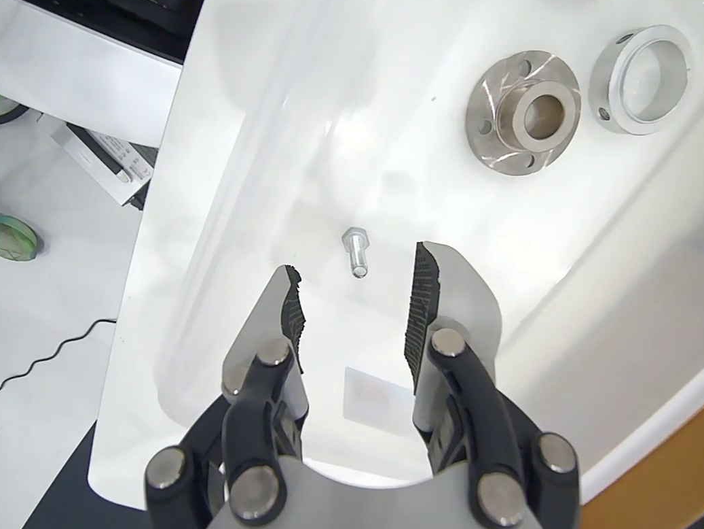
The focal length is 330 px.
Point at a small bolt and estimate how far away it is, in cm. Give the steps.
Position in the image: (357, 253)
Endpoints: (351, 227), (365, 275)
Size in the image = √((365 - 351)² + (275 - 227)²) = 50 px
Physical size ≈ 2.7 cm
Depth = focal length × physical size / size in the image = 330 × 2.7 / 50 = 17.8 cm
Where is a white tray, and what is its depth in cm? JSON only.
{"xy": [240, 150], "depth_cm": 15.9}
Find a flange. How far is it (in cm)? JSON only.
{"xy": [522, 124], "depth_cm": 14.1}
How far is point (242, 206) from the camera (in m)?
0.172
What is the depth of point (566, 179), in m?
0.181
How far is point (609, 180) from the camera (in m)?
0.183
